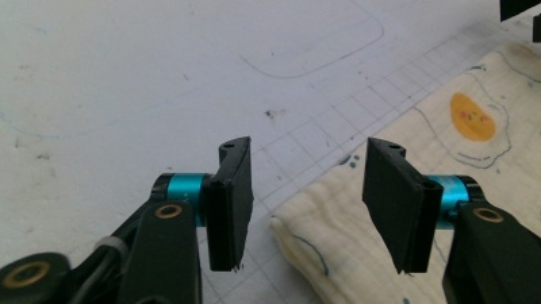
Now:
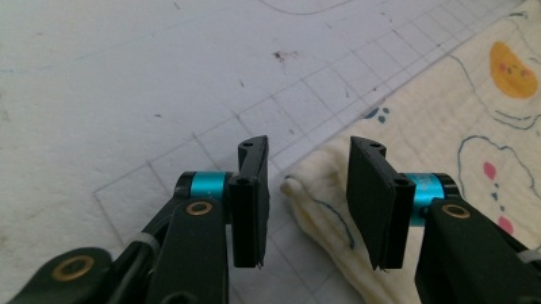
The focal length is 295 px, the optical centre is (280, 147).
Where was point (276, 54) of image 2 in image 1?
[267, 113]
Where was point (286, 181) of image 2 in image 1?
[271, 220]
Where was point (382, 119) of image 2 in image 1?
[353, 165]
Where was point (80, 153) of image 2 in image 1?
[107, 200]
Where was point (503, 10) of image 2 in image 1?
[468, 62]
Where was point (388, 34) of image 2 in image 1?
[364, 90]
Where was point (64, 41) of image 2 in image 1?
[97, 111]
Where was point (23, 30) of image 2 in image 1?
[67, 104]
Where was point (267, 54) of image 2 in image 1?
[259, 113]
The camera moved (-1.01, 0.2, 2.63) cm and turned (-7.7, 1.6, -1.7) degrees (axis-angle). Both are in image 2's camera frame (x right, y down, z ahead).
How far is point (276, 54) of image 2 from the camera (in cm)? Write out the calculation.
In image 1: (267, 113)
Lens distortion: small
With the camera's turn undone = (267, 113) rotated by (7.7, -1.6, 1.7) degrees = (260, 71)
Parallax in y = 71 - 54 = 17 px
Pixels from centre = 71 - 147 = -76 px
Depth = (focal length * move down - pixels from centre * move ahead) / parallax = (295 * 0.2 - (-76) * 2.63) / 17 = (59 - (-199.88)) / 17 = 258.88 / 17 = 15.2 cm
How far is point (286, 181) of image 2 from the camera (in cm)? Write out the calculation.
In image 1: (271, 220)
Lens distortion: small
With the camera's turn undone = (271, 220) rotated by (7.7, -1.6, 1.7) degrees = (262, 179)
Parallax in x = 262 - 286 = -24 px
Pixels from centre = 262 - 280 = -18 px
Depth = (focal length * move right - pixels from centre * move ahead) / parallax = (295 * (-1.01) - (-18) * 2.63) / (-24) = (-297.95 - (-47.34)) / (-24) = -250.61 / (-24) = 10.4 cm
